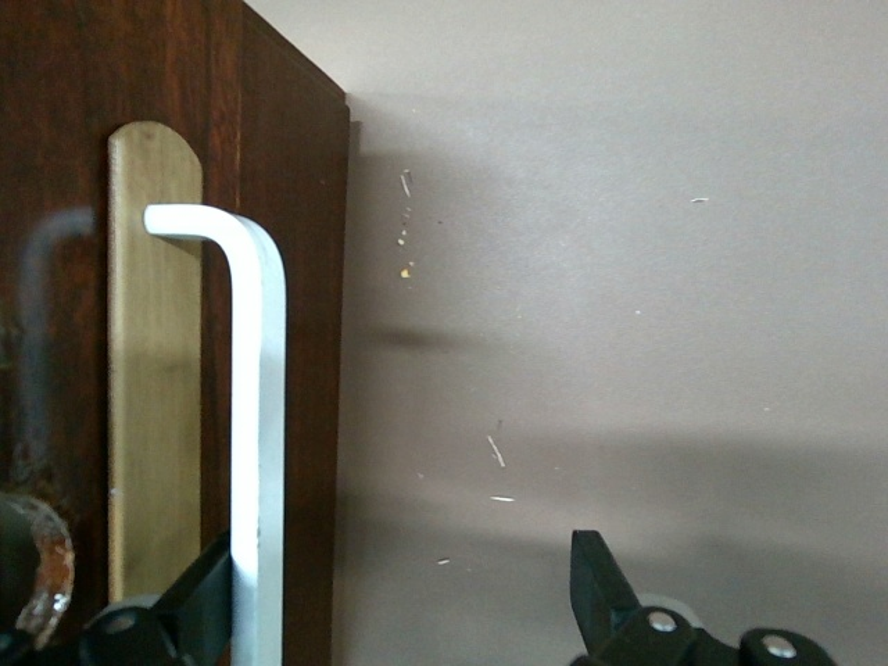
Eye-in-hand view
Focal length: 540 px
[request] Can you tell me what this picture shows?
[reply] It shows a dark reddish-brown wooden door with a white bar handle on a tan backing plate, beside a scuffed grey wall, with black gripper fingers at the bottom edge.
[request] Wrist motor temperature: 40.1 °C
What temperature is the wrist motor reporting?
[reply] 40.1 °C
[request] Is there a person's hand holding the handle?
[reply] No, there is no hand on the handle.
[request] Shift the hand to face the white bar handle located at (260, 418): how much over and up or down (millimetres)?
[reply] 36 millimeters left and 45 millimeters up.
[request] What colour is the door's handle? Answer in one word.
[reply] White
